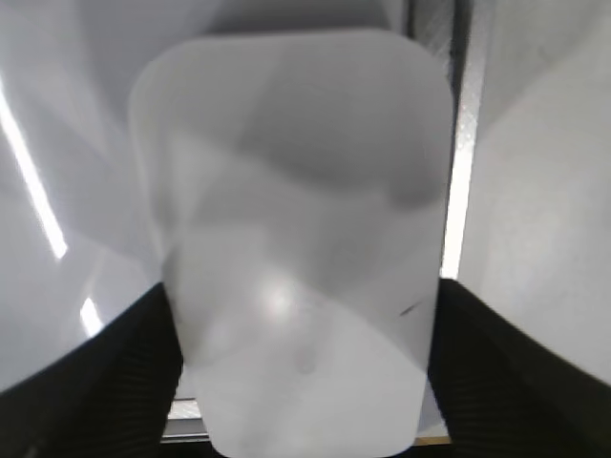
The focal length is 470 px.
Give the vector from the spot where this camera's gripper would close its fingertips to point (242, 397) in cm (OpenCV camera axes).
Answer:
(-1.6, 2.3, 0.3)

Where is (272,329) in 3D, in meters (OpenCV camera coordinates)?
(-0.008, 0.028, 0.110)

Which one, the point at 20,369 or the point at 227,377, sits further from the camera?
the point at 20,369

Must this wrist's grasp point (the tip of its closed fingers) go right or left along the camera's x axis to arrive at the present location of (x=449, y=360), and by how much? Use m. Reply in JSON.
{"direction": "right", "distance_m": 0.032}

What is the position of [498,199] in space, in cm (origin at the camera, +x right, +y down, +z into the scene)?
(5.8, -0.4, 14.3)

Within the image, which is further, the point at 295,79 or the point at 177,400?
the point at 177,400

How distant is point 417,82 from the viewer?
85 millimetres

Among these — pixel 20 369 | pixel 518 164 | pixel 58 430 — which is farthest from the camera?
pixel 20 369

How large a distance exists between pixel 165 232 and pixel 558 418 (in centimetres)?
7.6

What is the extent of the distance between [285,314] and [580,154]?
0.313 ft

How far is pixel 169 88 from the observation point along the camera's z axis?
0.086 metres

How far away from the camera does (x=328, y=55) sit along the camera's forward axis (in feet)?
0.272

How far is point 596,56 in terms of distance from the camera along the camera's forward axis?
0.119 metres

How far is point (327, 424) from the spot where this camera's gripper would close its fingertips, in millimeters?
36

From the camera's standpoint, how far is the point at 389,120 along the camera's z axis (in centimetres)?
8.8

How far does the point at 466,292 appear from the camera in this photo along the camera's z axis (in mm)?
107

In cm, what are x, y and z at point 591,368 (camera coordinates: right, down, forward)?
(11.4, 6.3, 18.9)

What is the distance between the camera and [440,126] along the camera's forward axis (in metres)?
0.088

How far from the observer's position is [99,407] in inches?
2.93

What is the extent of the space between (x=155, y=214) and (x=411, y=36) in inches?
2.69

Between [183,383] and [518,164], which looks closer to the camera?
[518,164]

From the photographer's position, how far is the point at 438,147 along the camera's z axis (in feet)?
0.295

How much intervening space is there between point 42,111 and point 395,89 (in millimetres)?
87

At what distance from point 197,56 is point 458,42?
0.059 m

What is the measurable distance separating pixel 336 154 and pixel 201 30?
4.4cm

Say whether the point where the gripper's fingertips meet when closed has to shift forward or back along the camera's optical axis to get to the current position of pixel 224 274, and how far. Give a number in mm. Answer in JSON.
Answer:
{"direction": "back", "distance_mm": 19}

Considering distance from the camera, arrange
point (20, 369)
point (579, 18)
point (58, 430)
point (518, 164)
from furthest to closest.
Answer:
point (20, 369), point (518, 164), point (579, 18), point (58, 430)
